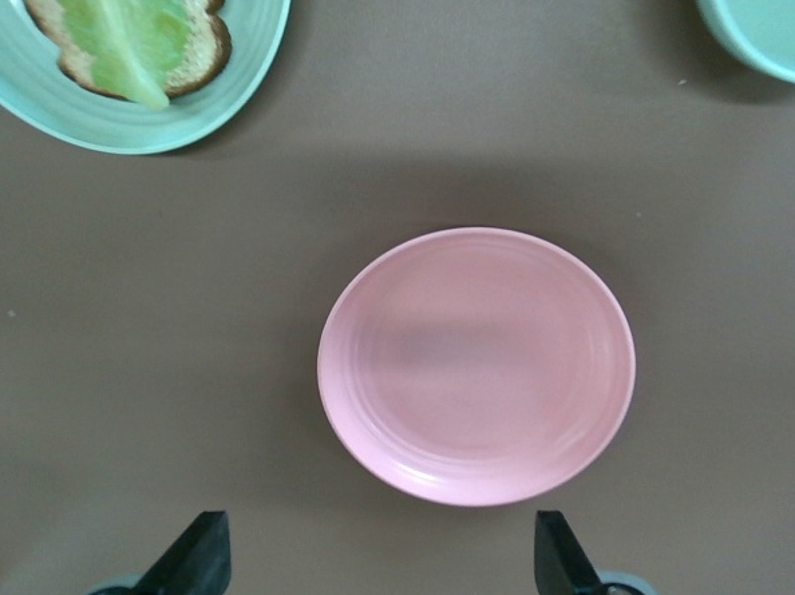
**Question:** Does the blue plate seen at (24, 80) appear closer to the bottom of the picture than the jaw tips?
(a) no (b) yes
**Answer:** a

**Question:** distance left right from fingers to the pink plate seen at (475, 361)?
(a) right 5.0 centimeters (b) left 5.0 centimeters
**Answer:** a

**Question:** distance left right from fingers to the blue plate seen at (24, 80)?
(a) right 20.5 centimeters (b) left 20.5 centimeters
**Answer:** b

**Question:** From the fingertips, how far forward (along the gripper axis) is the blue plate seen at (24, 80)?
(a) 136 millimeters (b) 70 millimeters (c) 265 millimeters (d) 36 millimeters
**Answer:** a

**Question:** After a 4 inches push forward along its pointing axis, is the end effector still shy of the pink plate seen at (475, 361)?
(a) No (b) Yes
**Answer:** b

